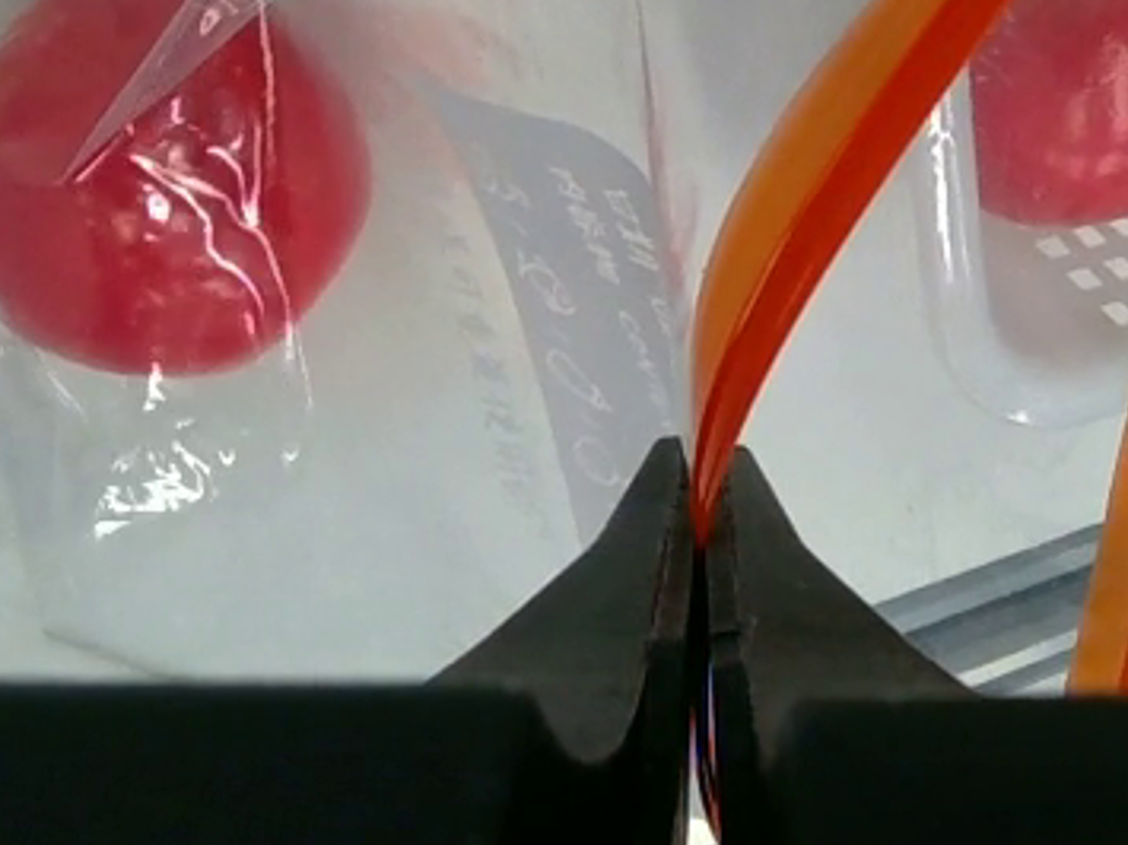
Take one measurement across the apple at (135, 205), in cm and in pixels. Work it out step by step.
Actual size ≈ 7.7 cm
Endpoints: (46, 348), (252, 20)
Size in pixels = √((252 - 46)² + (348 - 20)²) = 387 px
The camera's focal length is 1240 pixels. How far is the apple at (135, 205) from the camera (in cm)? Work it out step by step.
Depth = focal length × actual size / size in pixels = 1240 × 7.7 / 387 = 24.7 cm
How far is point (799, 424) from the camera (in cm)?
37.8
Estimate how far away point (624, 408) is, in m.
0.355
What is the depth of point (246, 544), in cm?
33.2
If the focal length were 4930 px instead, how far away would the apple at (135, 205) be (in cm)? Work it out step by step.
Depth = focal length × actual size / size in pixels = 4930 × 7.7 / 387 = 98.1 cm
